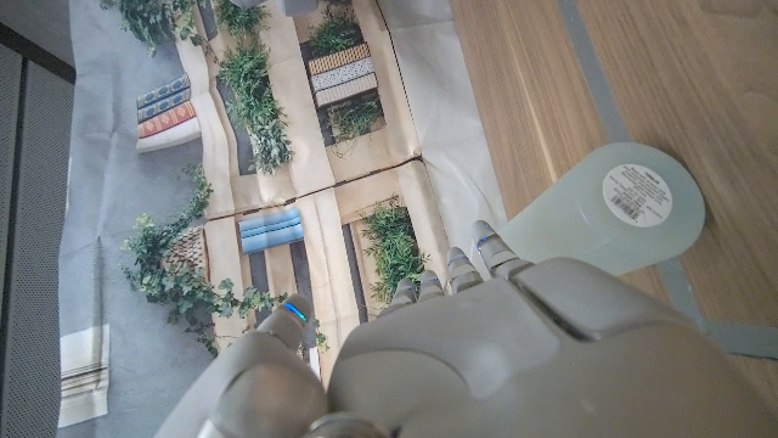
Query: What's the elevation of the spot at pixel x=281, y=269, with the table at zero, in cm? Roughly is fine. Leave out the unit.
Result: 43
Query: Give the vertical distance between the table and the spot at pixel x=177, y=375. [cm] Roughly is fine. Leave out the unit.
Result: 61
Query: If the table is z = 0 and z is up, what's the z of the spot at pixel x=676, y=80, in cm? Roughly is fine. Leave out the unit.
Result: 0
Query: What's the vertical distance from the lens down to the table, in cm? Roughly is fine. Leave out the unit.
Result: 17
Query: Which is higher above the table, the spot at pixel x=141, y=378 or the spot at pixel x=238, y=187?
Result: spot at pixel x=141, y=378
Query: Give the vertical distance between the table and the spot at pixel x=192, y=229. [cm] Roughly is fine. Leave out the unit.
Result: 58
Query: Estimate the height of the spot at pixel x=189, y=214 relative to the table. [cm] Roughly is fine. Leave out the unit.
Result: 59
